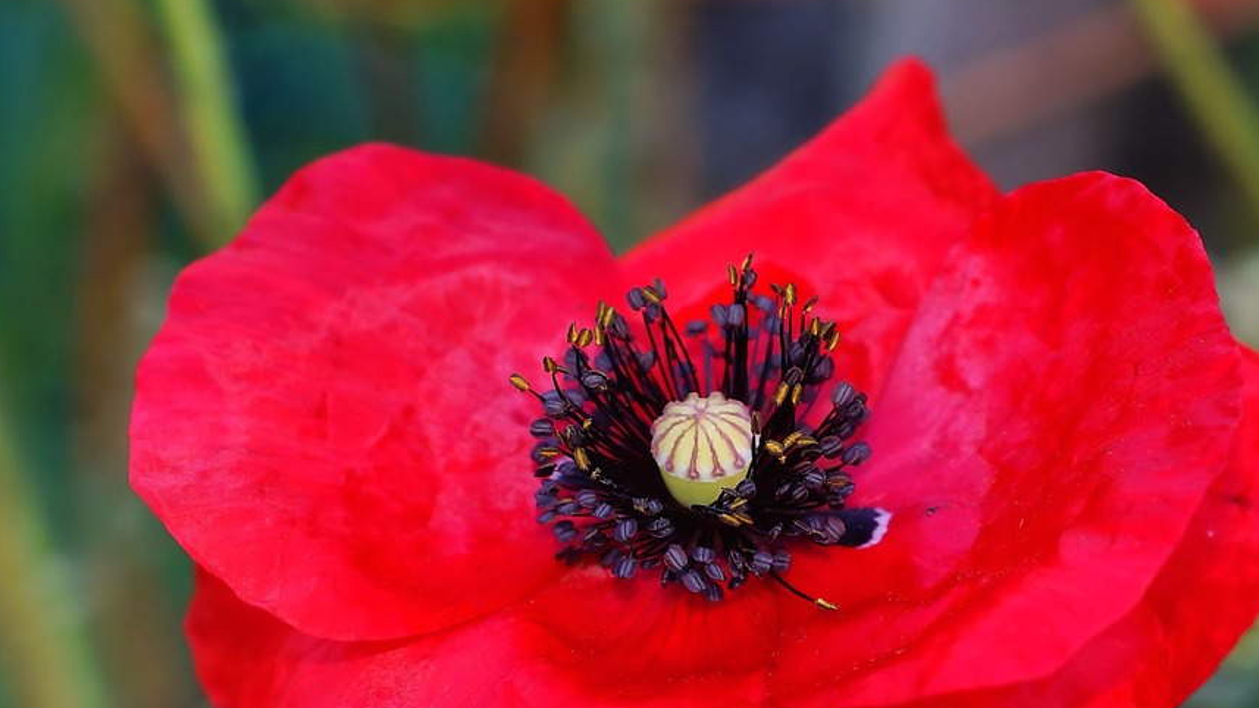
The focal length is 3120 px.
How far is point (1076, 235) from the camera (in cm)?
19.7
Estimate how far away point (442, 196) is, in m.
0.210
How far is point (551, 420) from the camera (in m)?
0.214
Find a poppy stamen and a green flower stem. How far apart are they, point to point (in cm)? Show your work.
Poppy stamen: at (701, 441), depth ≈ 20.6 cm
Green flower stem: at (12, 582), depth ≈ 30.7 cm
Gap across the image ≈ 6.8 cm
Depth gap = 30.7 - 20.6 = 10.1 cm
Total distance = √(gap across the image² + depth gap²) = √(6.8² + 10.1²) = 12.2 cm
